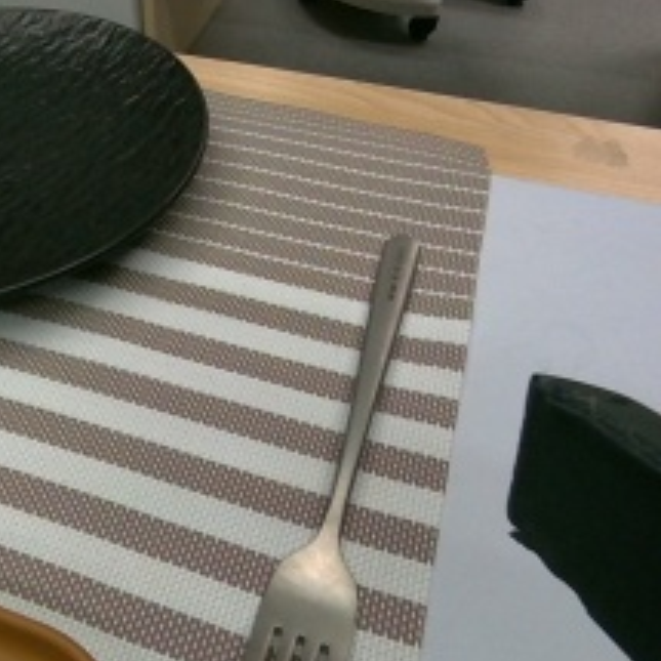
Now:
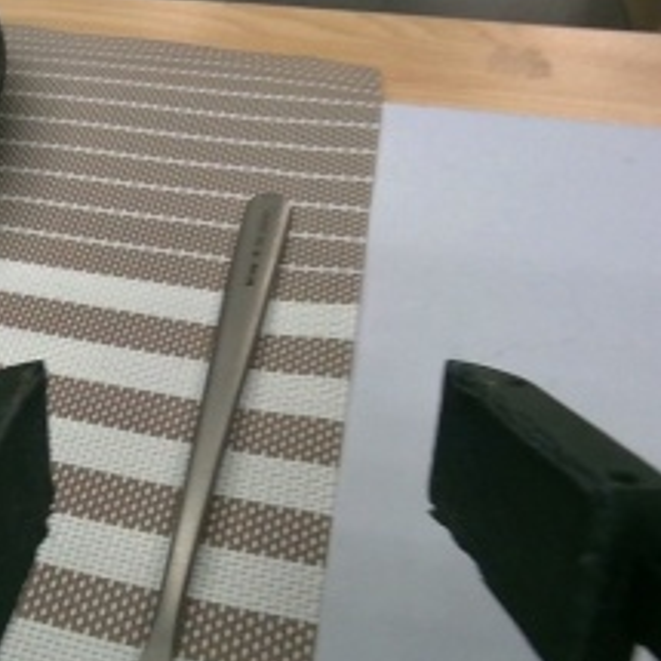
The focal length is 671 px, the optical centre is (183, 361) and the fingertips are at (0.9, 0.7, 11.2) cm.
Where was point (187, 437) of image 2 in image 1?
[345, 399]
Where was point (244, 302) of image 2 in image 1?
[386, 311]
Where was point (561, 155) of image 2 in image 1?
[632, 228]
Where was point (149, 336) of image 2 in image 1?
[313, 328]
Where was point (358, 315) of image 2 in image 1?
[470, 329]
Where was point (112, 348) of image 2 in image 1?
[286, 335]
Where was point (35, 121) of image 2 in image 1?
[227, 165]
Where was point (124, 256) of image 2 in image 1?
[292, 270]
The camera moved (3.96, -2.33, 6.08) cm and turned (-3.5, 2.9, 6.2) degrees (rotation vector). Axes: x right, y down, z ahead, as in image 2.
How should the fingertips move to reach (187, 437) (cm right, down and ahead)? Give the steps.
Match in image 1: (345, 399)
Lens distortion: small
With the camera's turn undone = (345, 399) rotated by (3.5, -2.9, -6.2) degrees = (310, 342)
Shift in x = 310 - 187 = 123 px
Pixels from centre = 310 - 183 = 127 px
Depth = (focal length * move right - pixels from centre * move ahead) / shift = (671 * 3.96 - 127 * 6.08) / 123 = (2657.16 - 772.16) / 123 = 1885 / 123 = 15.3 cm
Right of the camera = (x - centre x) * depth / focal length = (187 - 183) * 15.3 / 671 = 0.1 cm
Down from the camera = (y - centre y) * depth / focal length = (437 - 361) * 15.3 / 671 = 1.7 cm
Offset = (right, down, depth) - fingertips = (0.1, 1.7, 15.3) - (0.9, 0.7, 11.2) = (-0.8, 1.0, 4.1) cm
Between the fingers? no
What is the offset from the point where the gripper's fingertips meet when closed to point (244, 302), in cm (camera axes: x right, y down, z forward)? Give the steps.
Match in image 1: (386, 311)
Lens distortion: small
With the camera's turn undone = (386, 311) rotated by (3.5, -2.9, -6.2) degrees = (342, 251)
Shift in x = 342 - 244 = 98 px
Pixels from centre = 342 - 183 = 159 px
Depth = (focal length * move right - pixels from centre * move ahead) / shift = (671 * 3.96 - 159 * 6.08) / 98 = (2657.16 - 966.72) / 98 = 1690.44 / 98 = 17.2 cm
Right of the camera = (x - centre x) * depth / focal length = (244 - 183) * 17.2 / 671 = 1.6 cm
Down from the camera = (y - centre y) * depth / focal length = (302 - 361) * 17.2 / 671 = -1.5 cm
Offset = (right, down, depth) - fingertips = (1.6, -1.5, 17.2) - (0.9, 0.7, 11.2) = (0.7, -2.2, 6.0) cm
Between the fingers? no
